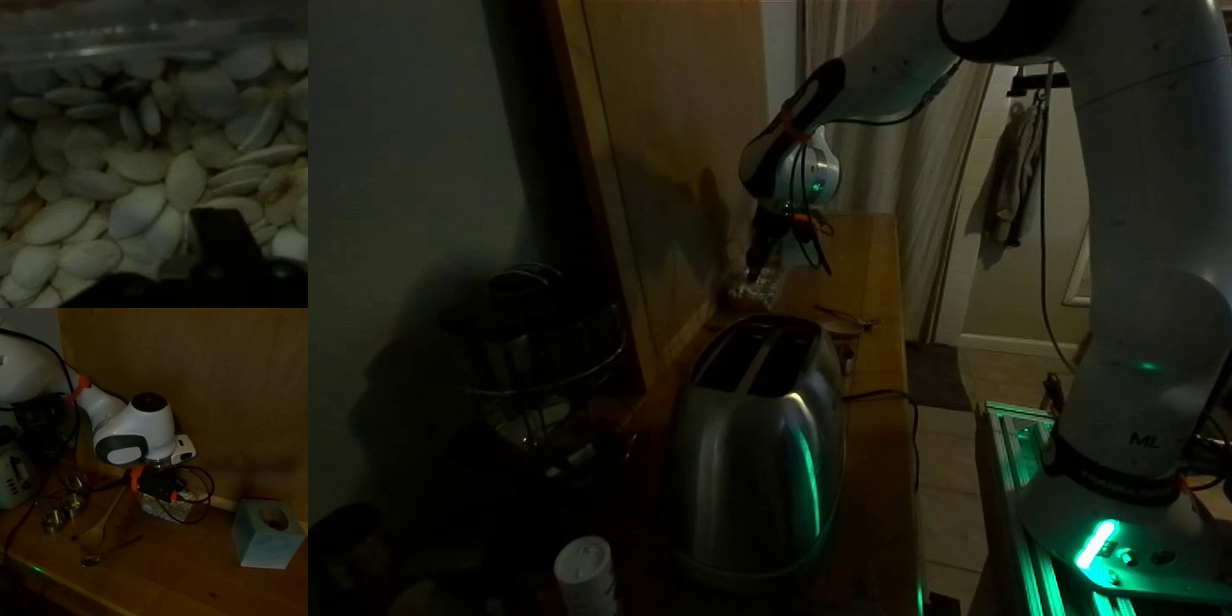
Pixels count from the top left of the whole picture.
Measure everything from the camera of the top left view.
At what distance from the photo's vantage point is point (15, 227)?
6.93 inches

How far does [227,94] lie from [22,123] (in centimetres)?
5.7

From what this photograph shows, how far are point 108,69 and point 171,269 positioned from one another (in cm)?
6.2

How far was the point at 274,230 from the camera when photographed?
0.177 m

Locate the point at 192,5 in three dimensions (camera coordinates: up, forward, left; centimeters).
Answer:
(4.1, 16.4, -1.0)

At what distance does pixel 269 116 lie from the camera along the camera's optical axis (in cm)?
16.0

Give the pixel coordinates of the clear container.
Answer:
[88, 48]

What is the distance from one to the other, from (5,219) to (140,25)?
7.0 cm

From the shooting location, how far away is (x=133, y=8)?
163mm

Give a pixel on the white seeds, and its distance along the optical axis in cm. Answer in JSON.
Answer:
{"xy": [138, 209], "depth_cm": 16.9}

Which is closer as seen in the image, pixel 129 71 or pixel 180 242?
pixel 129 71

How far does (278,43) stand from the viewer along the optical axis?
155mm

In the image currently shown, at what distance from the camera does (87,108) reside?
0.513ft

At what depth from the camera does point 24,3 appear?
17.2 cm

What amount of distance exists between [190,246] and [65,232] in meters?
0.038

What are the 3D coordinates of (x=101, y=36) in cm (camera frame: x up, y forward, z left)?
(3.2, 15.7, 1.4)

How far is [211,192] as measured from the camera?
172mm
